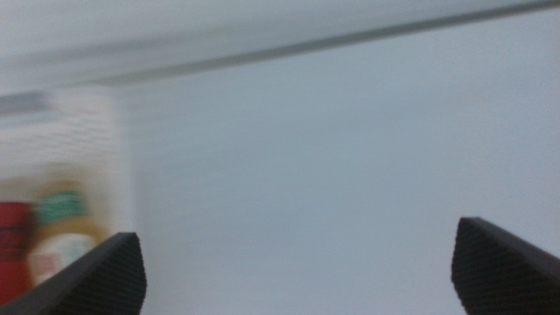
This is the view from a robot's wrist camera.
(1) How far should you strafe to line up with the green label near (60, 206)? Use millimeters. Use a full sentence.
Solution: I need to move sideways to line up with the green label near (60, 206), and the move is 221 millimeters to the left.
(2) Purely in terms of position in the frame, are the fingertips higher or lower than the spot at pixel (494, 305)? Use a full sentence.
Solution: In the frame, the fingertips appear higher than the spot at pixel (494, 305).
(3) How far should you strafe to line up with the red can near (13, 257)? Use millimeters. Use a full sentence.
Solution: I need to move sideways to line up with the red can near (13, 257), and the move is 242 millimeters to the left.
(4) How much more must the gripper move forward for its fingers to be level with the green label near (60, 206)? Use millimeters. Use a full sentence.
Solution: The approach depth from the fingertips to the green label near (60, 206) is about 252 millimeters.
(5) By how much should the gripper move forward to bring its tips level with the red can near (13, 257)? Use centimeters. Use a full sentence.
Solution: In the gripper's forward direction, the gap from the tips to the red can near (13, 257) measures 19.9 centimeters.
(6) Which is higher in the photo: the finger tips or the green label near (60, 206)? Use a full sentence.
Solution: The green label near (60, 206) is higher in the photo.
